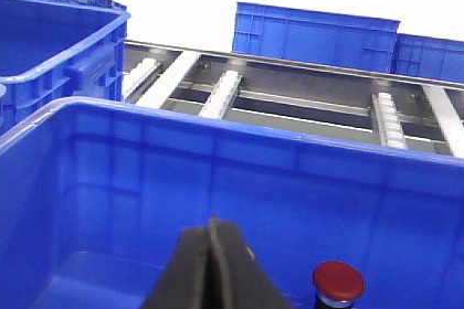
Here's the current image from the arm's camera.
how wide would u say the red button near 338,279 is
I'd say 0.037 metres.
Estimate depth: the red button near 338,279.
Maybe 0.414 metres.
